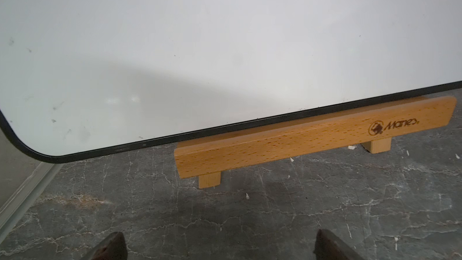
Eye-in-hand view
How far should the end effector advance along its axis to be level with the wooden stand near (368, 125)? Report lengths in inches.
2.2 inches
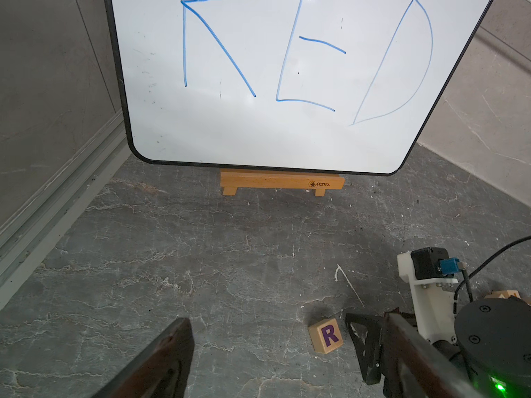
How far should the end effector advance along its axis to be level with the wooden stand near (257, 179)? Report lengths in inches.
9.2 inches
